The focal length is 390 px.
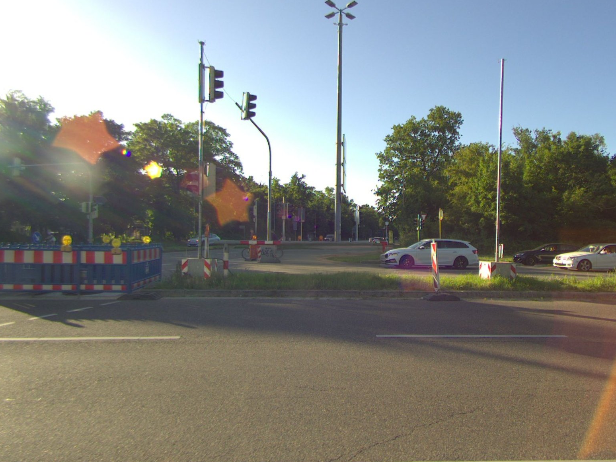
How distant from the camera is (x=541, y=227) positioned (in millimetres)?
35292

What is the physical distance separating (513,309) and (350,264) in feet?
13.5

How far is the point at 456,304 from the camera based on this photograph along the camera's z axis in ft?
26.2

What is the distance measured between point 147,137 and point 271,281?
6296 centimetres

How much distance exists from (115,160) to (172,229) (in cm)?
1303

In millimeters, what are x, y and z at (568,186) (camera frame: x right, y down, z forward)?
(24079, -3914, 34547)

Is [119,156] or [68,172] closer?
[68,172]

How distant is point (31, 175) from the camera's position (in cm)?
4614

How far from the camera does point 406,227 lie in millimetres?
45939

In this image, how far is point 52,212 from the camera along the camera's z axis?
4641 centimetres

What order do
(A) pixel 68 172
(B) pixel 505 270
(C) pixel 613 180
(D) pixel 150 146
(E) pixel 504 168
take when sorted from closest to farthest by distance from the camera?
1. (B) pixel 505 270
2. (E) pixel 504 168
3. (C) pixel 613 180
4. (A) pixel 68 172
5. (D) pixel 150 146

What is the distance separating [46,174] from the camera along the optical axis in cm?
5003

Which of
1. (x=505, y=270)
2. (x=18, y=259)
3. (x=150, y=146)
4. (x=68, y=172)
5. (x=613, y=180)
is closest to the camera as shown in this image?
(x=18, y=259)

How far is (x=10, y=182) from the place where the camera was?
43.0 m

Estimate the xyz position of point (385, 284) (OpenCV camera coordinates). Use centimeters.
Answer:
(196, 130, 974)

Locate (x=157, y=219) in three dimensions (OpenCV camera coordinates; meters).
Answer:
(-22.28, -1.64, 60.14)

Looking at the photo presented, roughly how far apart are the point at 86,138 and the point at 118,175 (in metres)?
5.51

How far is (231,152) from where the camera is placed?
7564cm

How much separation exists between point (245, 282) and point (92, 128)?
50767 millimetres

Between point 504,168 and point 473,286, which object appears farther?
point 504,168

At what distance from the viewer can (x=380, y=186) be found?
58.6 meters

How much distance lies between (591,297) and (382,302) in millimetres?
5289

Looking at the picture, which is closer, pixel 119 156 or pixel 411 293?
pixel 411 293
